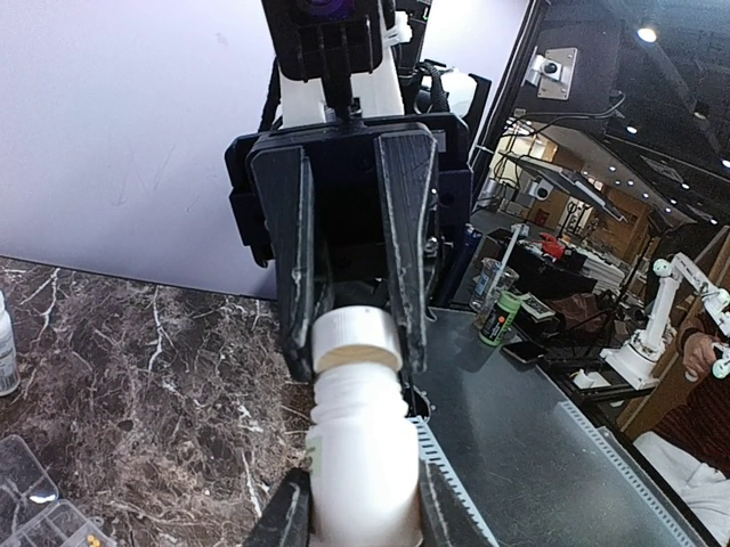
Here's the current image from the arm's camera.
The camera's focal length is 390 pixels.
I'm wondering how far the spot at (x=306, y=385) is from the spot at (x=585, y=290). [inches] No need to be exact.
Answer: 151 inches.
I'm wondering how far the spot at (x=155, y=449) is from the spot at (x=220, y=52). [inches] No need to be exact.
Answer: 21 inches.
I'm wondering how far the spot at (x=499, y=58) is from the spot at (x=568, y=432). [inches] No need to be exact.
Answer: 27 inches.
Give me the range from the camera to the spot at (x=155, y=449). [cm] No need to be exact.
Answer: 32 centimetres.
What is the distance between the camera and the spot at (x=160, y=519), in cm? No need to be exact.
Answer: 26 centimetres.
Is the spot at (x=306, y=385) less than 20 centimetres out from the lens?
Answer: No.
